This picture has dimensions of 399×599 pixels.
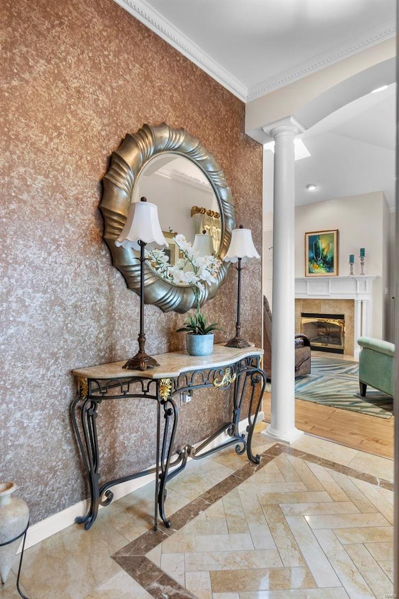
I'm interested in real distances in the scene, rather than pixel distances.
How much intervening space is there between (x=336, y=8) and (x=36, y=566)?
3.52 m

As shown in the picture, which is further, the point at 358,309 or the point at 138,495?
the point at 358,309

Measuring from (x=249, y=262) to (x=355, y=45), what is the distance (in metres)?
1.75

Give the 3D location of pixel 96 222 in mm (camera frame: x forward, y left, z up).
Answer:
(1942, 589, 444)

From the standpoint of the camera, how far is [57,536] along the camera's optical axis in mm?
1728

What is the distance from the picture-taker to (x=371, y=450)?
8.91 ft

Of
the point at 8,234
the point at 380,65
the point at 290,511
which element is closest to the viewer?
the point at 8,234

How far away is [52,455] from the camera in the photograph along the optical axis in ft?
5.71

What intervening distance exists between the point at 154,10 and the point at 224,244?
1.61 m

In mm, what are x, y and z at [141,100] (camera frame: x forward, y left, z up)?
(2176, 375, 1280)

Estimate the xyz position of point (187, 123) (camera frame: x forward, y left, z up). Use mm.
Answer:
(2518, 91, 1314)

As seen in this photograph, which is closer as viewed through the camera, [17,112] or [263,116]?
[17,112]

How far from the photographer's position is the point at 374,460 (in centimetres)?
253

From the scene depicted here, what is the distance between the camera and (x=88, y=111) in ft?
6.22

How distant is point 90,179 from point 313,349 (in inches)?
264

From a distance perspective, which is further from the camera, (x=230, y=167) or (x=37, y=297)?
(x=230, y=167)

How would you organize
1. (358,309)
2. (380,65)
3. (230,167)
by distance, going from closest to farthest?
1. (380,65)
2. (230,167)
3. (358,309)

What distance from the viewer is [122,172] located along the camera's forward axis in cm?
200

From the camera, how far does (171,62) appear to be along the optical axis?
7.83ft

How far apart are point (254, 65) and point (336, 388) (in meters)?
3.85

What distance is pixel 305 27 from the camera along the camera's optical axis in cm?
231

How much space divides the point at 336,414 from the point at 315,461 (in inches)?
47.0

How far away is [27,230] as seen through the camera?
1642 mm
